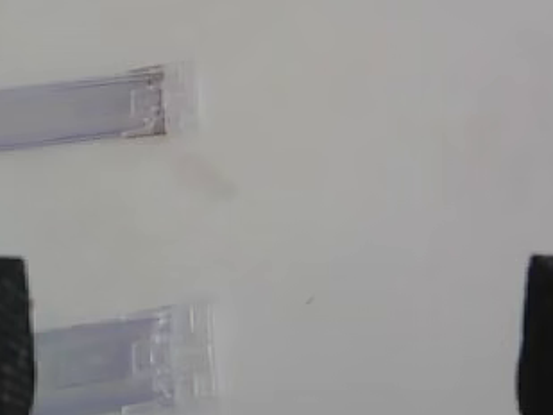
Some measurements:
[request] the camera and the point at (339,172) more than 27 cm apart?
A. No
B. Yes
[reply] B
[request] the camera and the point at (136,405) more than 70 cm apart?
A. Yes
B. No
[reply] B
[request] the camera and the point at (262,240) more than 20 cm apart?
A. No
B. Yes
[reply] B
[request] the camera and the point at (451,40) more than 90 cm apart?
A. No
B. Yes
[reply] A
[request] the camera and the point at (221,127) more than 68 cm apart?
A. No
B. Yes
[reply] A
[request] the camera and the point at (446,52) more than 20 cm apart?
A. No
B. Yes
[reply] B
